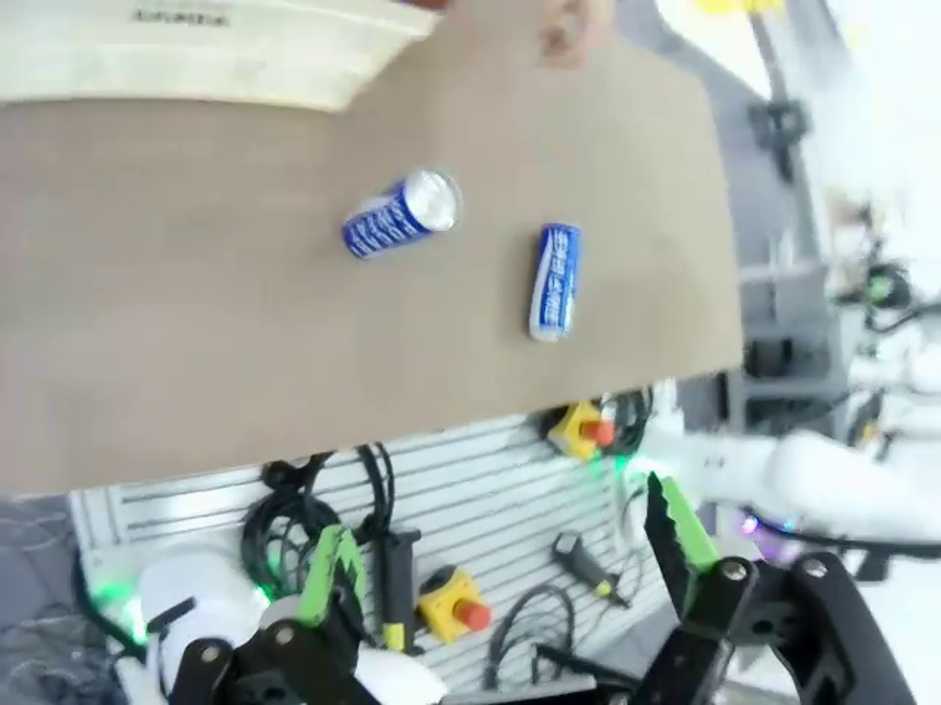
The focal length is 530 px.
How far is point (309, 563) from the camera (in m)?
0.576
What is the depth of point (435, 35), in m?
0.557
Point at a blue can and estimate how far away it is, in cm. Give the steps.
Position in the image: (560, 243)
Edge pixels: (548, 341), (563, 224)
Size in the image = sqrt((563 - 548)^2 + (341 - 224)^2) = 118 px
Real size ≈ 14.3 cm
Depth = focal length * real size / size in the image = 530 * 14.3 / 118 = 64.2 cm
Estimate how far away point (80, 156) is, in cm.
34.8
